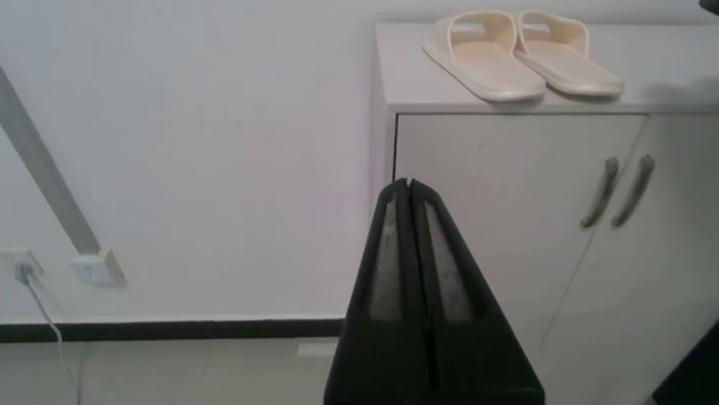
Prompt: Camera-to-point at (500,70) range? Use mm. Answer in JSON.
Response: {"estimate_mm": 375}

Prompt: Quick one: depth of the point at (270,261)? Use mm. Answer in JSON.
Response: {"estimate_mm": 813}

Prompt: Camera distance of the point at (513,33)? Use mm. Answer in JSON.
Response: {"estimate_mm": 410}

